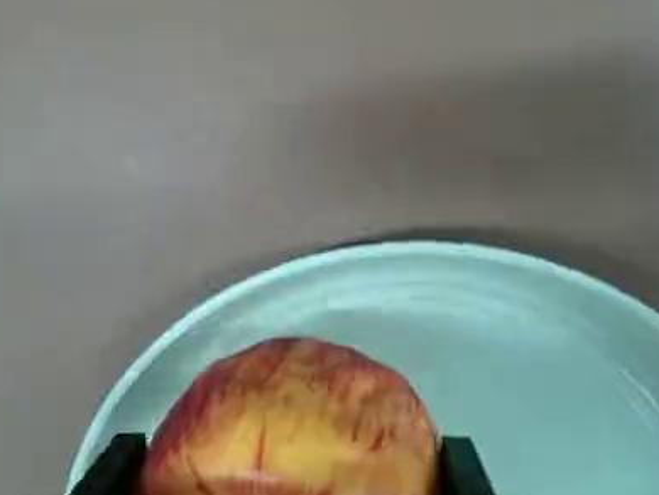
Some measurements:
**Toward the apple at (x=283, y=492): does the plate at (x=597, y=404) go closer to the camera or farther from the camera?**
Closer.

**State which side of the image the plate at (x=597, y=404) should be moved toward to align with the gripper.**
Left.

**In terms of the image's left and right, which way does the apple at (x=283, y=492) go to reach the plate at (x=597, y=404)?**
Right.

